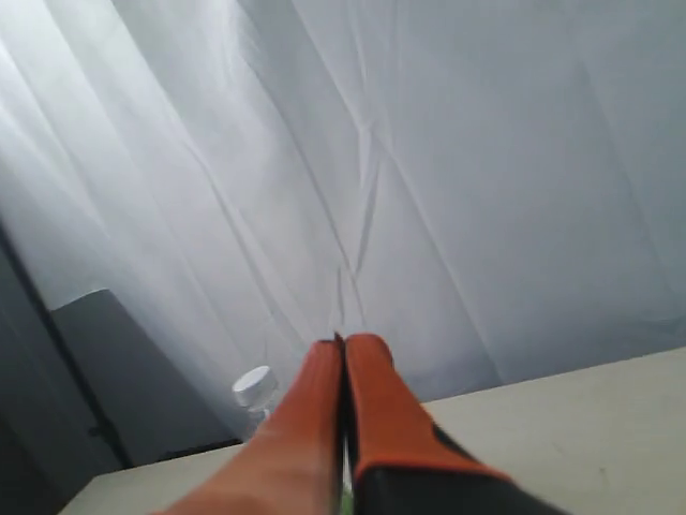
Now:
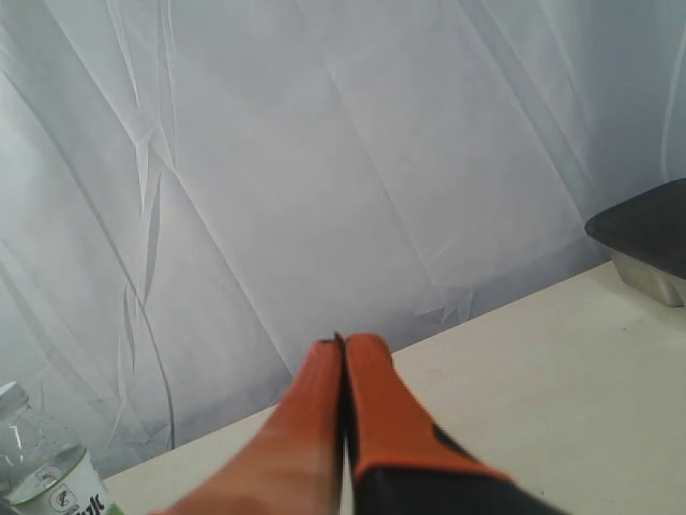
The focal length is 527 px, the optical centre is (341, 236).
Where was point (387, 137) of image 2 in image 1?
[637, 128]
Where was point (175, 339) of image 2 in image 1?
[381, 313]
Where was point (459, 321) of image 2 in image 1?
out of view
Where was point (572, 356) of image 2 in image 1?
out of view
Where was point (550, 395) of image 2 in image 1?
out of view
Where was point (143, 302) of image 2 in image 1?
[355, 276]
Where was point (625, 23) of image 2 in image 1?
out of view
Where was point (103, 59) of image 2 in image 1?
[335, 46]
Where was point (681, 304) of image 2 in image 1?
out of view
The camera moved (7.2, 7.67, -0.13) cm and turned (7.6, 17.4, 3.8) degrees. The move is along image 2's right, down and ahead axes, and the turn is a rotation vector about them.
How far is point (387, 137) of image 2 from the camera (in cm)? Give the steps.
In image 1: (637, 128)
Lens distortion: small
Corrected for the turn = (637, 128) rotated by (-7.6, -17.4, -3.8) degrees = (444, 195)
Shift in y = 195 − 137 = 58 px
Pixels from centre = 195 − 236 = -41 px
Depth = (focal length × move down − pixels from centre × move ahead) ÷ shift = (527 × 7.67 − (-41) × (-0.13)) ÷ 58 = (4042.09 − 5.33) ÷ 58 = 4036.76 ÷ 58 = 69.6 cm
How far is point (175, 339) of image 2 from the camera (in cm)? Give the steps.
In image 1: (381, 313)
Lens distortion: small
Corrected for the turn = (381, 313) rotated by (-7.6, -17.4, -3.8) degrees = (225, 392)
Shift in y = 392 − 339 = 53 px
Pixels from centre = 392 − 236 = 156 px
Depth = (focal length × move down − pixels from centre × move ahead) ÷ shift = (527 × 7.67 − 156 × (-0.13)) ÷ 53 = (4042.09 − (-20.28)) ÷ 53 = 4062.37 ÷ 53 = 76.6 cm
